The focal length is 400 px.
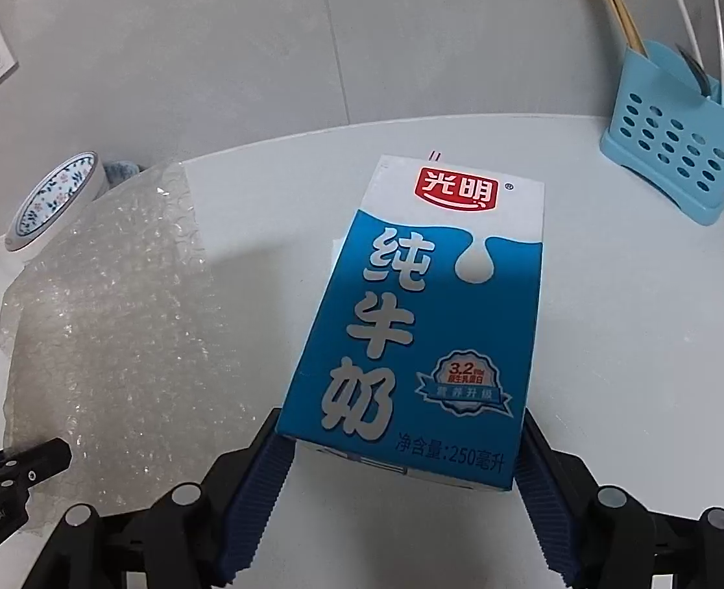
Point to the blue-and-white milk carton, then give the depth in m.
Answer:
[427,315], 0.105 m

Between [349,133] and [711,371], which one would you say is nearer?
[711,371]

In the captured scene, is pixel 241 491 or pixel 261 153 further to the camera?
pixel 261 153

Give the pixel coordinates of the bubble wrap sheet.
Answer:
(115,315)

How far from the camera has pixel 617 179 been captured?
33.8 cm

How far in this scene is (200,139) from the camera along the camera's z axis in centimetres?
43.5

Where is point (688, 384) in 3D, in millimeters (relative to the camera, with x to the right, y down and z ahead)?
(239, 63, 217)

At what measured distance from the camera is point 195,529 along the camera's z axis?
0.216ft

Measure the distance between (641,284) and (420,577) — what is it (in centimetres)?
27.6

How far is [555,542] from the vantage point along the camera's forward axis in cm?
6.5

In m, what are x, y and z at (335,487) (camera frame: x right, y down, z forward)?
(-0.018, 0.119, 0.228)

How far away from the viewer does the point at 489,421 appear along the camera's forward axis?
0.297ft

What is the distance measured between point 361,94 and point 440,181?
33.0cm

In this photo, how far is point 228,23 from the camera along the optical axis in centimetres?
31.7

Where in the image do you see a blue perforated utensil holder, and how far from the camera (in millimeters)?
(680, 154), 275 millimeters

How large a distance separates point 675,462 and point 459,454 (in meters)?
0.225

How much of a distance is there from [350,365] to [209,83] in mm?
406

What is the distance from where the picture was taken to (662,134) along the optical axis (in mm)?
282

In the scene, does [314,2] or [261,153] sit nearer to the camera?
[314,2]

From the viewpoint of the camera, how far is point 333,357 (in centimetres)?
10.2

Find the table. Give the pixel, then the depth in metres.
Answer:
[686, 381], 0.219 metres
